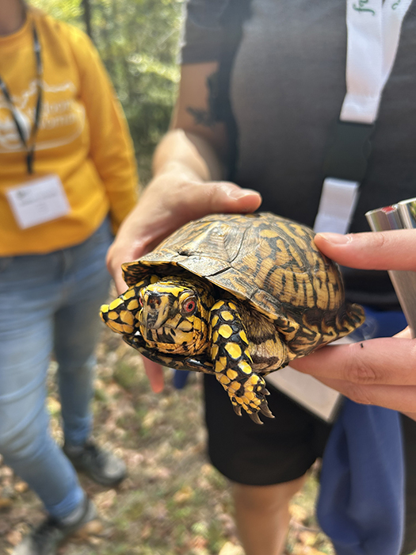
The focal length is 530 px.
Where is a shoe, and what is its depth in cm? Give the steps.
Pixel: (97, 463)
Edges: (63, 445), (124, 477)
Size in pixels = √((124 - 63)² + (477 - 445)²) = 69 px
Real size ≈ 14.5 cm
Distance = focal length · real size / size in pixels = 530 · 14.5 / 69 = 111.4 cm
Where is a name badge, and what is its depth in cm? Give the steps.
Pixel: (38, 200)
Edges: (12, 209), (64, 193)
Size in pixels = √((64 - 12)² + (209 - 193)²) = 54 px
Real size ≈ 8.7 cm
Distance = focal length · real size / size in pixels = 530 · 8.7 / 54 = 85.4 cm
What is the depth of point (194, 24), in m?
0.695
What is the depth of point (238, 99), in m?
0.672
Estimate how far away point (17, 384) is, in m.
0.798
